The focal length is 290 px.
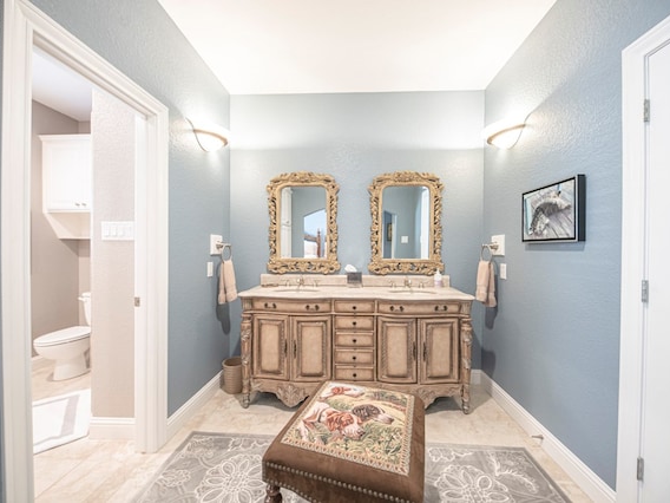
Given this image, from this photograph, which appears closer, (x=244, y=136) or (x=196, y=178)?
(x=196, y=178)

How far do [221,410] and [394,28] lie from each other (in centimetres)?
304

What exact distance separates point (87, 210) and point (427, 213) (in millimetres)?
3461

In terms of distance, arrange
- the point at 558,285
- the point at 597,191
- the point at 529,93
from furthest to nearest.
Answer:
the point at 529,93 → the point at 558,285 → the point at 597,191

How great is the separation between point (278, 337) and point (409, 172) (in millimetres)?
1831

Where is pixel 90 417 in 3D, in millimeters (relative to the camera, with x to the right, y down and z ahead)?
(-1705, 1154, 2026)

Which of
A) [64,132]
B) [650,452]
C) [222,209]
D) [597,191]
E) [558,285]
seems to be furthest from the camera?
[64,132]

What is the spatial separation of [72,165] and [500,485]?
14.6 feet

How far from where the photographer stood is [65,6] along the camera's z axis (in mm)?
1196

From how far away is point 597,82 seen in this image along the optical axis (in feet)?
4.74

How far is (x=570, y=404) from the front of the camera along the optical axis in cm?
162

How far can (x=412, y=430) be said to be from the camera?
1.21m

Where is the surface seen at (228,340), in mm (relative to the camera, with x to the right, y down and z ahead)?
(-1017, 849, 2773)

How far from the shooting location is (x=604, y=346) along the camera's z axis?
1.40 meters

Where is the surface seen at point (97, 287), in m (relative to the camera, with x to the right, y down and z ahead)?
(-1.53, 0.23, 1.88)

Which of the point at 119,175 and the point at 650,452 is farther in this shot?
the point at 119,175

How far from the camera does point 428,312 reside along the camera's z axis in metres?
2.15

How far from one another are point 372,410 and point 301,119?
249 cm

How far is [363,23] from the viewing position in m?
1.93

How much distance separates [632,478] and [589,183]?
4.43 ft

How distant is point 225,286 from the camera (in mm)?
2437

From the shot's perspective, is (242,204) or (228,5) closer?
(228,5)

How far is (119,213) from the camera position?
6.12 ft
